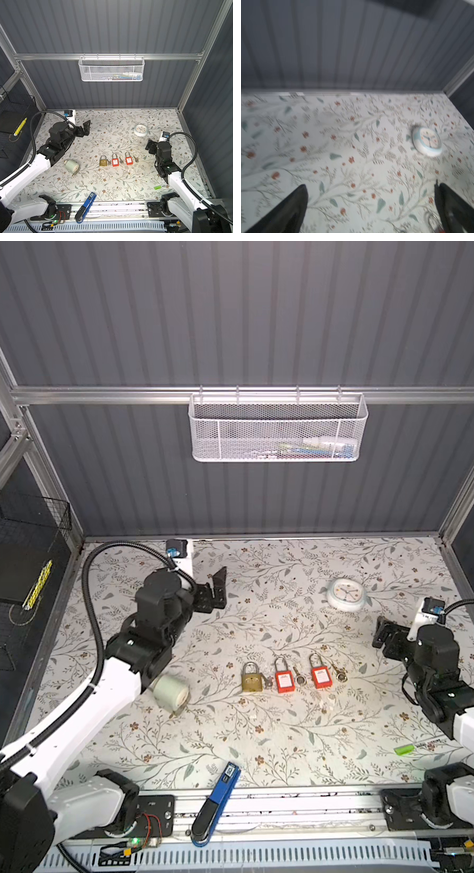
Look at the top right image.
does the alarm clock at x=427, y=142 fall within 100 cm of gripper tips Yes
